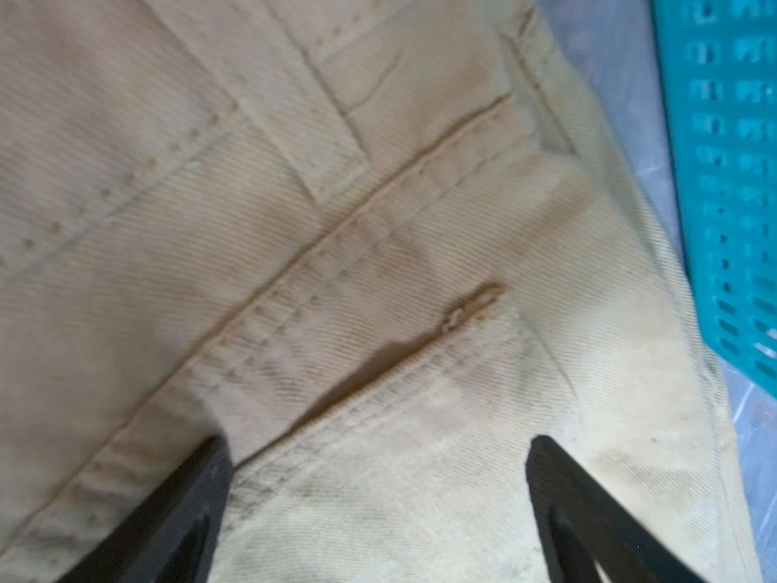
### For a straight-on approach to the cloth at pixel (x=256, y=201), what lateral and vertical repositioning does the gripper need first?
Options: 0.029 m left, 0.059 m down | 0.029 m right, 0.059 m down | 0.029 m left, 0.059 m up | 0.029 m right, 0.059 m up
0.029 m left, 0.059 m up

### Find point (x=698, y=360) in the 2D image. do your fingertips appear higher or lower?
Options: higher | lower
lower

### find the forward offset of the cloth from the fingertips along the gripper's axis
0.019 m.

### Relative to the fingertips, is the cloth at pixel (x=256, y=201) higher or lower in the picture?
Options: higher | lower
higher

